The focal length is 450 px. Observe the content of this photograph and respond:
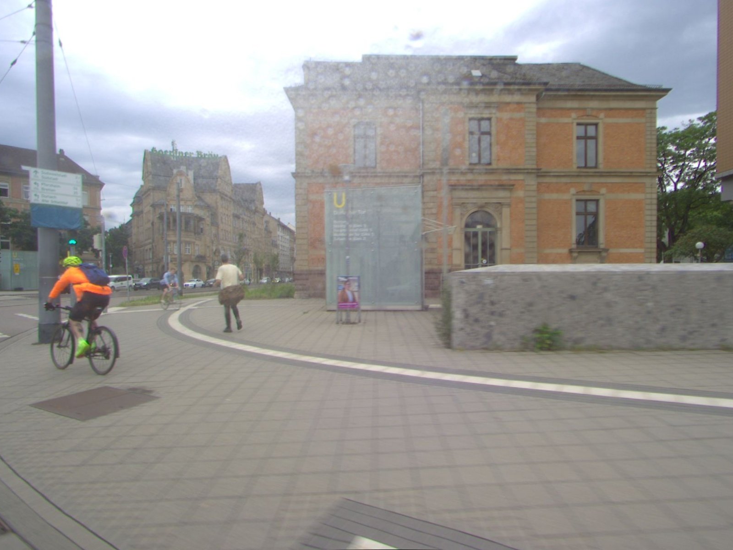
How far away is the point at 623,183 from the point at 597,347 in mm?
20759

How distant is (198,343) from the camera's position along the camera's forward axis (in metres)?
9.42

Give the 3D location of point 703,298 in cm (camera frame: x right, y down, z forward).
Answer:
(555, 37, 717)

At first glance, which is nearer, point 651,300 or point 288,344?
point 651,300

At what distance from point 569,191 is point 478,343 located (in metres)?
19.9

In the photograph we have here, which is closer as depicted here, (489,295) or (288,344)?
(489,295)

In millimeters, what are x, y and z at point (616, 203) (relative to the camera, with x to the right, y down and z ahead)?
(13827, -3801, 24397)

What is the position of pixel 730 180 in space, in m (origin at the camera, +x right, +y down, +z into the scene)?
(24.48, -6.07, 29.35)

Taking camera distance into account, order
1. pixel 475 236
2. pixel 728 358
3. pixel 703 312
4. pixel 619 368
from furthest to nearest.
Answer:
pixel 475 236 > pixel 703 312 > pixel 728 358 > pixel 619 368

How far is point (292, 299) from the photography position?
24.3 meters

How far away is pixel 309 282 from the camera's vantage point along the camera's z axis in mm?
24716

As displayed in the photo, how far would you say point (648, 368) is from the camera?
20.0 ft

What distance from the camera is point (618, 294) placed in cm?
738

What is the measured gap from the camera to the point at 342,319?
42.7 ft

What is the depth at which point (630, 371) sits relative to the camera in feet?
19.7

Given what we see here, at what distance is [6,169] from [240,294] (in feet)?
239

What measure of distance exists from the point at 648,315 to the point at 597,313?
81 cm

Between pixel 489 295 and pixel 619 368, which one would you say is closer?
pixel 619 368

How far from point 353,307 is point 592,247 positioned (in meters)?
18.0

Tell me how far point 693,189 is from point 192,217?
242 feet

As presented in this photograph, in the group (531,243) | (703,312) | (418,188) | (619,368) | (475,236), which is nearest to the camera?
(619,368)

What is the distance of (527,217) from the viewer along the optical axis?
23.7 m

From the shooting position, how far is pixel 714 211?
51.5m
